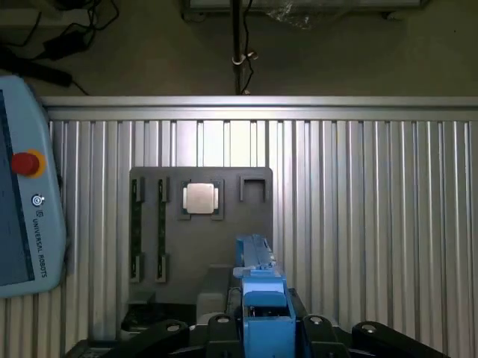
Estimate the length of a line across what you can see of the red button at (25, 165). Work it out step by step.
Actual size ≈ 2.8 cm
Edge pixels: (24, 174), (27, 153)
Size in the image = √((27 - 24)² + (174 - 153)²) = 21 px
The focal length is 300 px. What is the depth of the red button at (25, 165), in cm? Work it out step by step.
Depth = focal length × actual size / size in the image = 300 × 2.8 / 21 = 40.0 cm
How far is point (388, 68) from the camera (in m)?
1.28
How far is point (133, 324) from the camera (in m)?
0.35
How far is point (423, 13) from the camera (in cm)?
131.0
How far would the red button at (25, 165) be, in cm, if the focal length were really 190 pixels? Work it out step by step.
Depth = focal length × actual size / size in the image = 190 × 2.8 / 21 = 25.3 cm
